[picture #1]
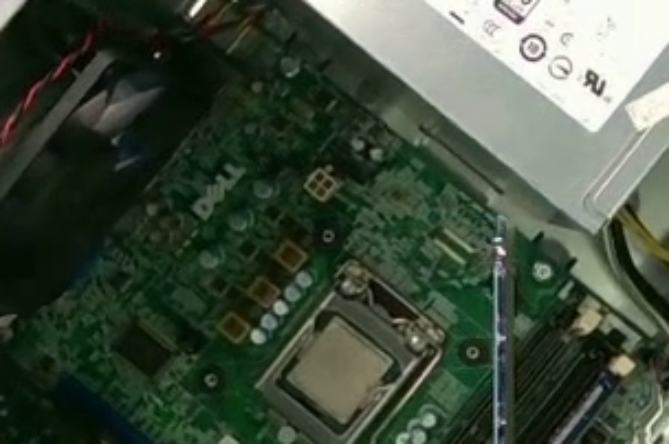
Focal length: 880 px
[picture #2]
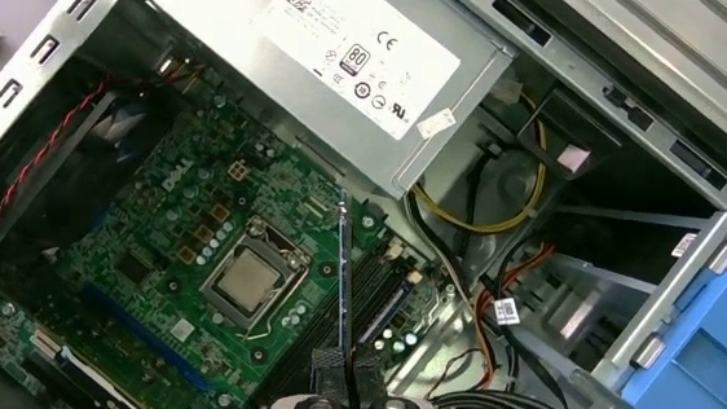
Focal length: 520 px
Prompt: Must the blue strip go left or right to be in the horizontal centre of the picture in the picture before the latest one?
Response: right

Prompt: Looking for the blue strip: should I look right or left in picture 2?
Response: left

